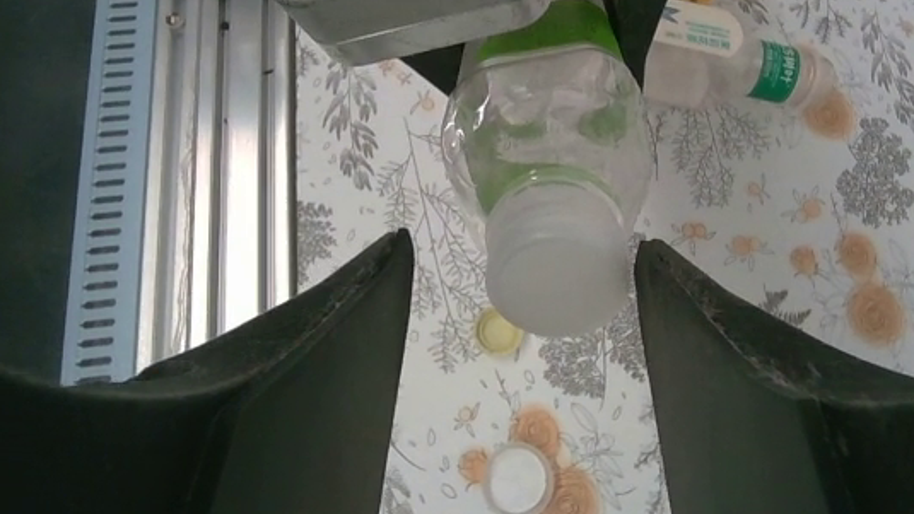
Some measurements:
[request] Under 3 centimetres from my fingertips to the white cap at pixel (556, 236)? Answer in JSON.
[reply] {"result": true}
